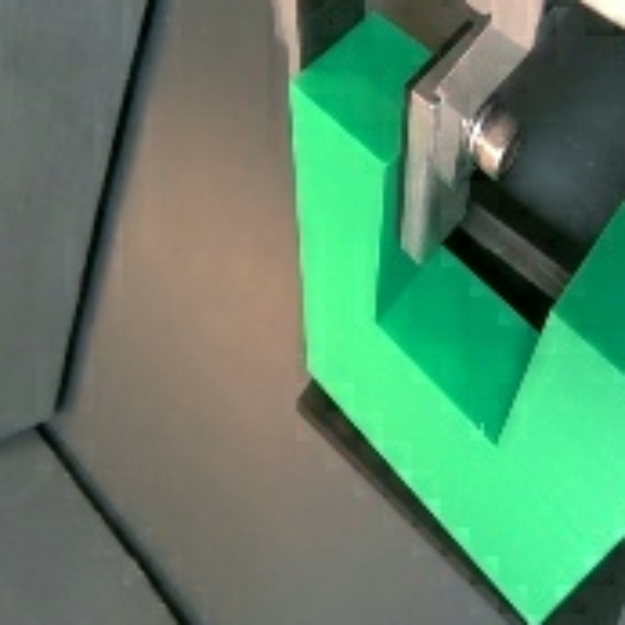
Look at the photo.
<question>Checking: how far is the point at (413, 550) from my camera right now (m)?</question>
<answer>Approximately 0.24 metres.</answer>
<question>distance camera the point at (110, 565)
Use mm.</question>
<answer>I'd say 326 millimetres.</answer>
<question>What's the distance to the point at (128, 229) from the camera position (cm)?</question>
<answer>It's 30 centimetres away.</answer>
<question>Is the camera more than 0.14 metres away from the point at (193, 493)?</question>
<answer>yes</answer>
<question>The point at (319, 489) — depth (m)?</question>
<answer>The point at (319, 489) sits about 0.26 metres away.</answer>
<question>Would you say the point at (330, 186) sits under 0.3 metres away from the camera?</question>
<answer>yes</answer>
